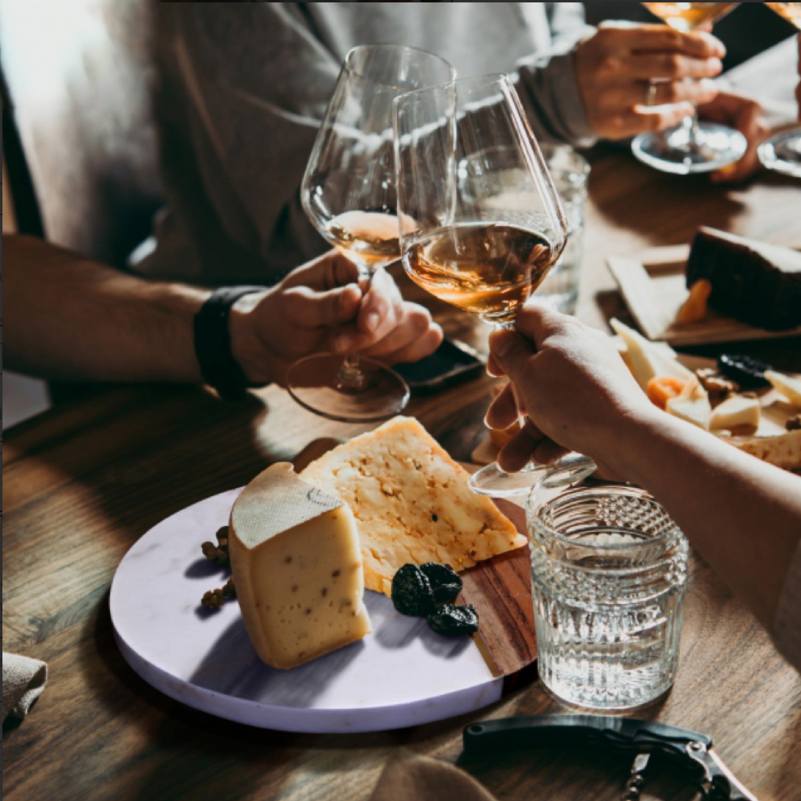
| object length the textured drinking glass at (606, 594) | 11.1 centimetres. |
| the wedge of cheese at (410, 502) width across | 11.4 centimetres. |
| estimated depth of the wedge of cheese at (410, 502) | 86.5 centimetres. |
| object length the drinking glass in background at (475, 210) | 22.7 centimetres. |
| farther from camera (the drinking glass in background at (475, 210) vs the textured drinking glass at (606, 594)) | The drinking glass in background. |
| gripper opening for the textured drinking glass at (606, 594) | 7.5 centimetres. |
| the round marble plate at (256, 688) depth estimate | 74.3 centimetres. |
